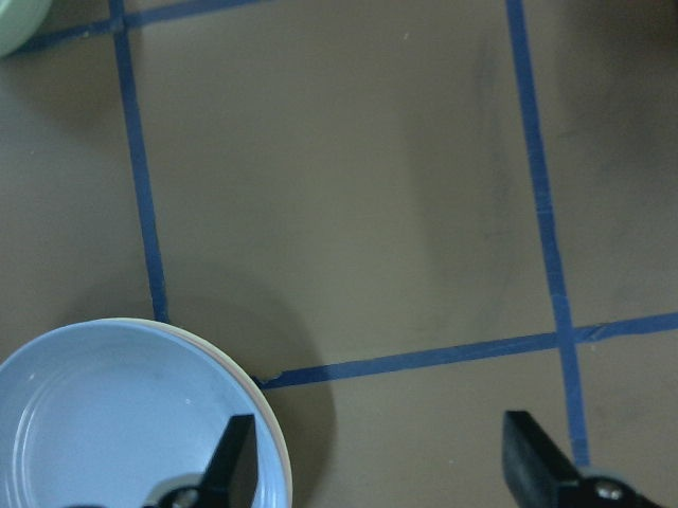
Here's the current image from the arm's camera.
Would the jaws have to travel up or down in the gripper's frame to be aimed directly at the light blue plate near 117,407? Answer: Down
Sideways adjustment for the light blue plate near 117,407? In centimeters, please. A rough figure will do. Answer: Left by 15 cm
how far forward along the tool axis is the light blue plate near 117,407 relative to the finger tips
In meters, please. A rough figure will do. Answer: 0.14 m
